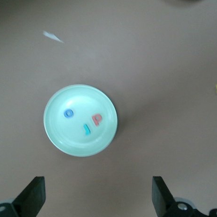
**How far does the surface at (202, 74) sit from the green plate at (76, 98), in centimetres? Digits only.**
36.4

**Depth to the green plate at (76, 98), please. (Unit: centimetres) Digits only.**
50.1

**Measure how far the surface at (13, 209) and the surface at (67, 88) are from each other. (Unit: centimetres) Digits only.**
39.2

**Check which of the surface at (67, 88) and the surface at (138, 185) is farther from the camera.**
surface at (138, 185)

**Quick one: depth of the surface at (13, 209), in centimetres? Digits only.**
10.3

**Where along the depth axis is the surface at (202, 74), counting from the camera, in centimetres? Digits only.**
51.5

